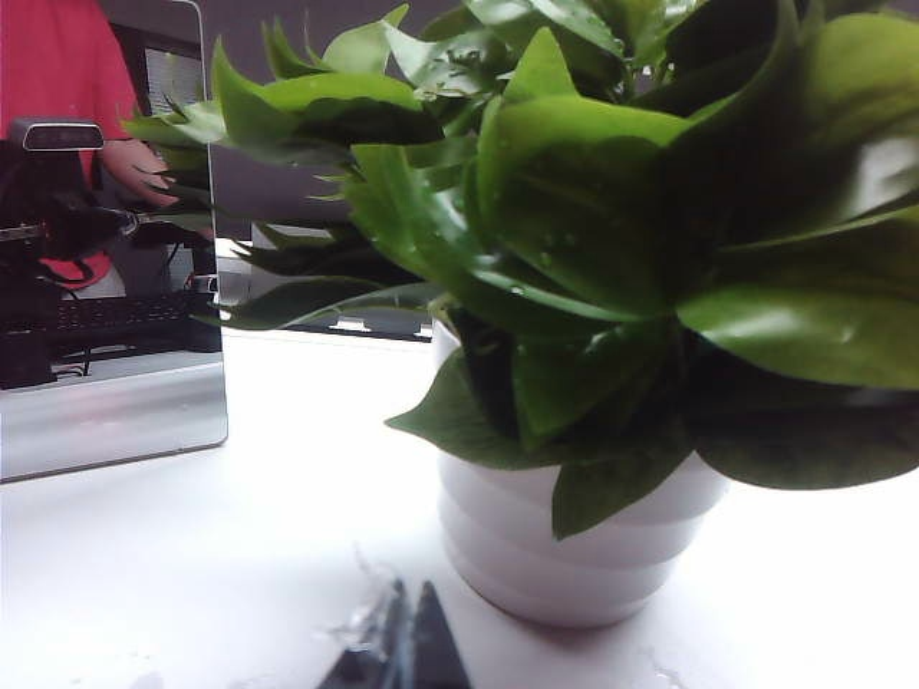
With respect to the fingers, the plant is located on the right.
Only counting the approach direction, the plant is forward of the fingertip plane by 8.5 cm.
